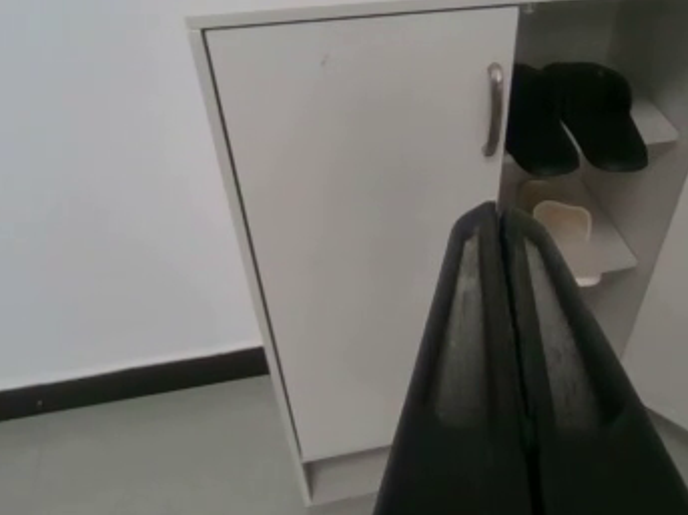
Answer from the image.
The depth of the spot at pixel <107, 387> is 1239 mm.
Measured from the camera, the farther of the spot at pixel <33, 479> and the spot at pixel <388, 109> is the spot at pixel <33, 479>.
By my estimate, the spot at pixel <566, 197> is 1044 mm from the camera.
Relative to the camera, the spot at pixel <309, 497> sits at a depth of 1057 mm.
In camera coordinates, the spot at pixel <7, 411> has a depth of 1238 mm.
Relative to the camera, the spot at pixel <183, 315> sits at a depth of 1159 mm.
